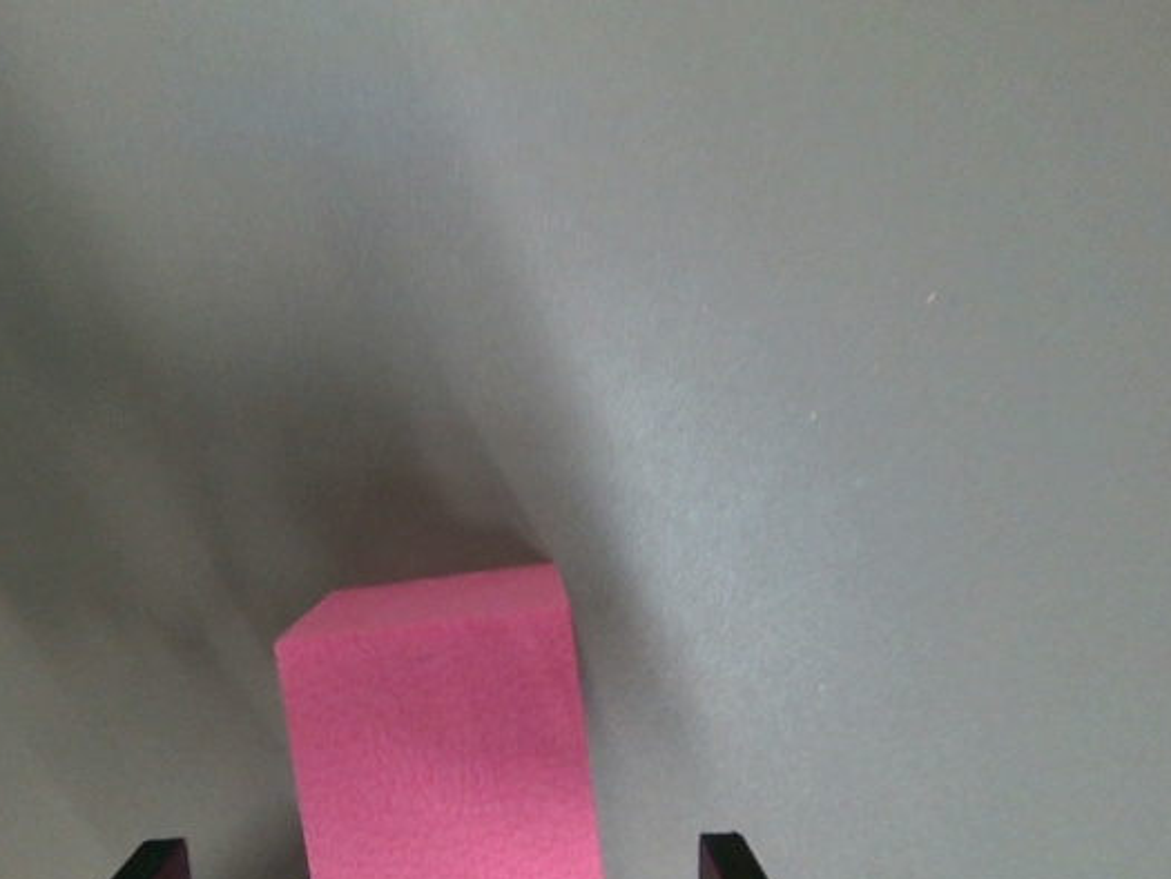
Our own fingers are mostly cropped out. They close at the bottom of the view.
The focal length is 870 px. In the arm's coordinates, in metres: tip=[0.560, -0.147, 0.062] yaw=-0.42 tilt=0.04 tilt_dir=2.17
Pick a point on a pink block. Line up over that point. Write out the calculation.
Pink block: pixel (433, 697)
Going straight down, the gripper lands at: (451, 837)
Gap right in the image ~ -0.003 m
Gap up in the image ~ 0.028 m
Image right, in the arm's axes = (cos(yaw), sin(yaw)) = (cos(-0.42), sin(-0.42)) = (0.913, -0.408)
Image up, in the arm's axes = (-sin(yaw), cos(yaw)) = (0.408, 0.913)
Move = gap right * image right + gap up * image up = -0.003 * (0.913, -0.408) + 0.028 * (0.408, 0.913) = (0.009, 0.027) m
Target = tip + move = (0.560, -0.147) + (0.009, 0.027) = (0.569, -0.120) m
Length of the move = sqrt(0.009**2 + 0.027**2) = 0.028 m
Lined up before moving (within 0.02 m)? 0.028 >= 0.02, so no
